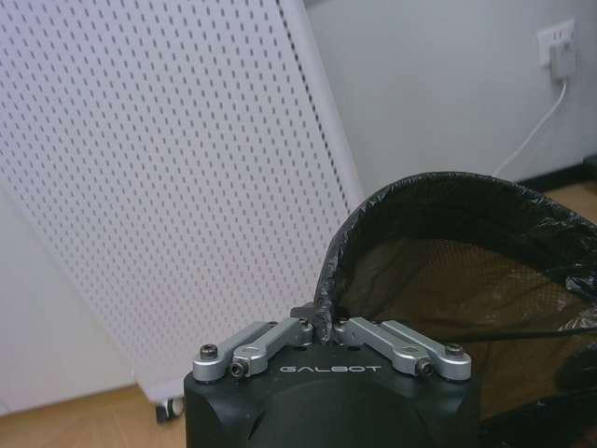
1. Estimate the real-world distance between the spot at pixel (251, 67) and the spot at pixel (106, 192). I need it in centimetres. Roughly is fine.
Around 31 cm.
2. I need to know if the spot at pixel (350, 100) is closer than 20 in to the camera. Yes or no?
no
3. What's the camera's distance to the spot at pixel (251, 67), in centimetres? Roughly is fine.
49 cm or so.
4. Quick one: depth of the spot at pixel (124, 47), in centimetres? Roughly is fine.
49 cm.
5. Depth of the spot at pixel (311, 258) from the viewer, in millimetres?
Approximately 609 mm.
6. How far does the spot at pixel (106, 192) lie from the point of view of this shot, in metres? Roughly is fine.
0.59 m, roughly.
